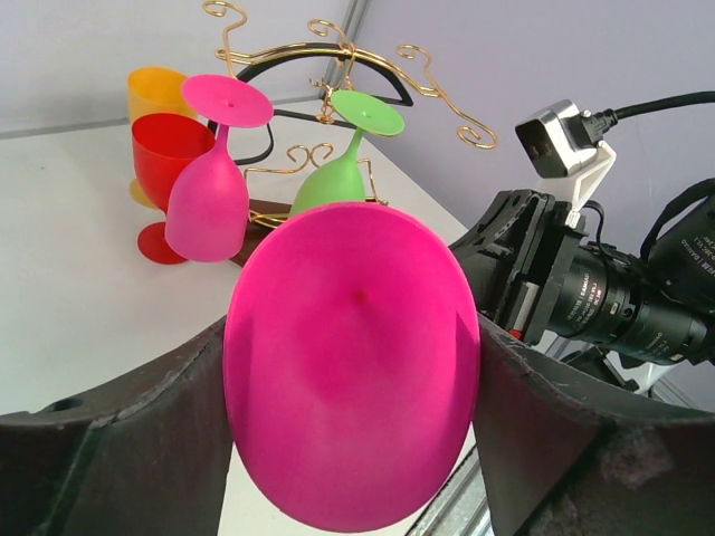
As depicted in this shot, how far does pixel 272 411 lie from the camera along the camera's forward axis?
4.52 inches

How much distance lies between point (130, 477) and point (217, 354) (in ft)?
0.14

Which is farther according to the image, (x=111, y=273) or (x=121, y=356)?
(x=111, y=273)

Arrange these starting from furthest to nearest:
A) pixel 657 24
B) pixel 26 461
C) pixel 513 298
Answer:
pixel 657 24, pixel 513 298, pixel 26 461

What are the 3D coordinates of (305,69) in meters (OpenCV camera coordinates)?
(-0.120, -0.431, 0.937)

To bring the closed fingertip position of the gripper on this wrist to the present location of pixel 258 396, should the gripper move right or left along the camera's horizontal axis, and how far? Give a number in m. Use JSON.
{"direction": "left", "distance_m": 0.025}

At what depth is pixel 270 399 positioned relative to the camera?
115mm

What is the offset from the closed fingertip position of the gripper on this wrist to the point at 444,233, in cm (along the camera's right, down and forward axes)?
(15.7, -8.4, 66.2)

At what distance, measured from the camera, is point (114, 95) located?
26.92 inches

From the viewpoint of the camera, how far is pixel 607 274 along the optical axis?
0.852ft

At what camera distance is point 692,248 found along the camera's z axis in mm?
238

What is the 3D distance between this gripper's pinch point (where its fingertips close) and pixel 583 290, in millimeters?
168

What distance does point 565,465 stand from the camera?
0.239 feet

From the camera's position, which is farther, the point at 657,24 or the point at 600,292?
the point at 657,24

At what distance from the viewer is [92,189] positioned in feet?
1.91

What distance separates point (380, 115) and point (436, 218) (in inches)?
17.25

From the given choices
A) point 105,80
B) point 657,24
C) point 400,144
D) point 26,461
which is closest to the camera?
point 26,461

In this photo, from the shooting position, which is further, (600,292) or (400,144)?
(400,144)

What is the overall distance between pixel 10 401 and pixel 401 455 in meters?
0.43

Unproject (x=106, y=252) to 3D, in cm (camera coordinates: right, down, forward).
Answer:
(-31.0, -1.9, 52.7)

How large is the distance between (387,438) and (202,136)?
17.98 inches

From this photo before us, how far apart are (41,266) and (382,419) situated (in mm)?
521

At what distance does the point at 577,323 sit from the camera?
26.0cm

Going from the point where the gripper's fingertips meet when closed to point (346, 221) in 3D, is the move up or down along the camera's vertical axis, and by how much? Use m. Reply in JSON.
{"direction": "up", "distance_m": 0.031}

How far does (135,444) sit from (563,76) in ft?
2.65

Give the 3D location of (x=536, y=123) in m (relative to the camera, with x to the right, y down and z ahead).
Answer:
(0.101, -0.084, 0.249)

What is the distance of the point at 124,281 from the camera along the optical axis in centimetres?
51.0
